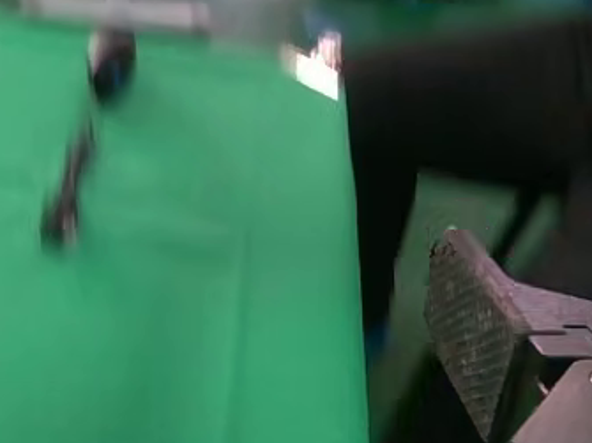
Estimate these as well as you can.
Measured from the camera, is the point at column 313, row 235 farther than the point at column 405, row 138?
no

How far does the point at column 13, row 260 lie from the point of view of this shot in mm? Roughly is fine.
589 mm

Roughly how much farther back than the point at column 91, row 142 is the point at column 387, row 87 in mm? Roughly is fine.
209 mm

